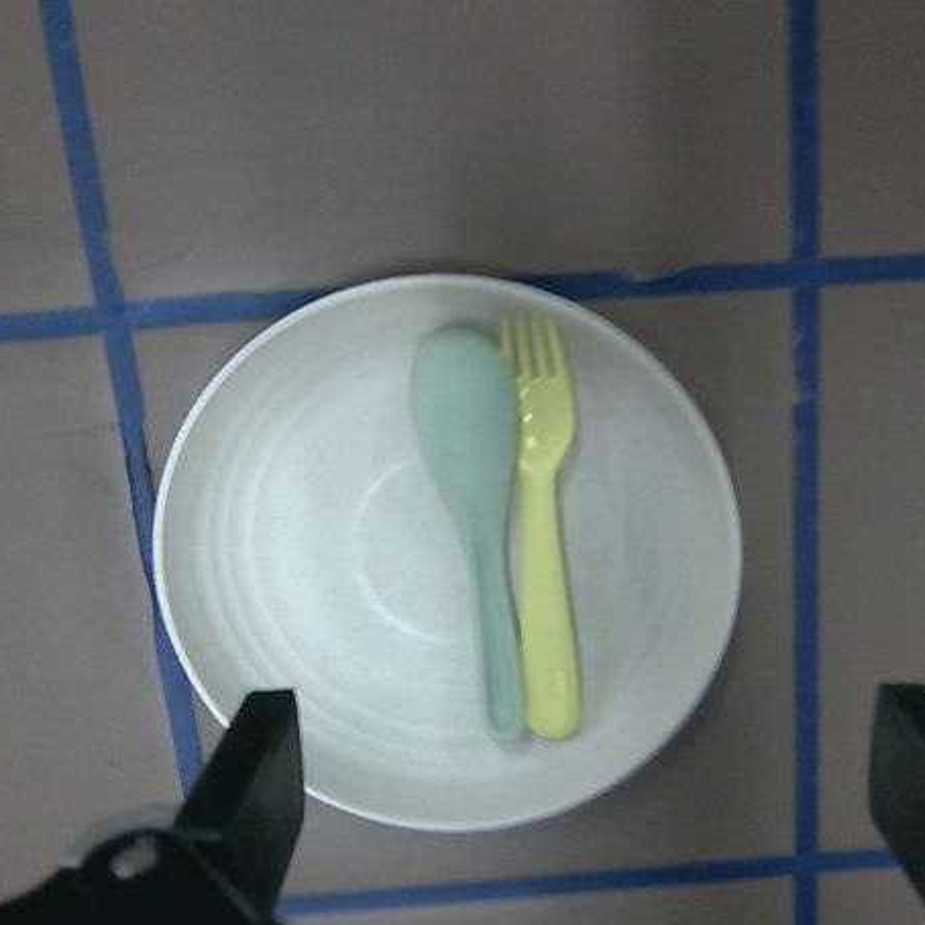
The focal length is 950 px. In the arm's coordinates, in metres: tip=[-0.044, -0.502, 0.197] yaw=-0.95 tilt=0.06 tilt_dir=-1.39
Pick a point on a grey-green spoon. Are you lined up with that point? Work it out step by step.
Grey-green spoon: at (461, 388)
Spot straight below the gripper: (531, 479)
Gap right in the image: about -0.023 m
Gap up in the image: about 0.033 m
Image right, in the arm's axes = (cos(yaw), sin(yaw)) = (cos(-0.95), sin(-0.95)) = (0.582, -0.813)
Image up, in the arm's axes = (-sin(yaw), cos(yaw)) = (0.813, 0.582)
Move = gap right * image right + gap up * image up = -0.023 * (0.582, -0.813) + 0.033 * (0.813, 0.582) = (0.013, 0.038) m
Goal = tip + move = (-0.044, -0.502) + (0.013, 0.038) = (-0.031, -0.464) m
Distance to move = sqrt(0.013^2 + 0.038^2) = 0.040 m
Lined up (within 0.02 m)? 0.040 >= 0.02, so no
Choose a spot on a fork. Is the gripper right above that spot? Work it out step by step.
Fork: at (528, 337)
Spot straight below the gripper: (531, 479)
Gap right in the image: about 0.000 m
Gap up in the image: about 0.049 m
Image right, in the arm's axes = (cos(yaw), sin(yaw)) = (cos(-0.95), sin(-0.95)) = (0.582, -0.813)
Image up, in the arm's axes = (-sin(yaw), cos(yaw)) = (0.813, 0.582)
Move = gap right * image right + gap up * image up = 0.000 * (0.582, -0.813) + 0.049 * (0.813, 0.582) = (0.040, 0.029) m
Goal = tip + move = (-0.044, -0.502) + (0.040, 0.029) = (-0.004, -0.473) m
Distance to move = sqrt(0.040^2 + 0.029^2) = 0.049 m
Lined up (within 0.02 m)? 0.049 >= 0.02, so no
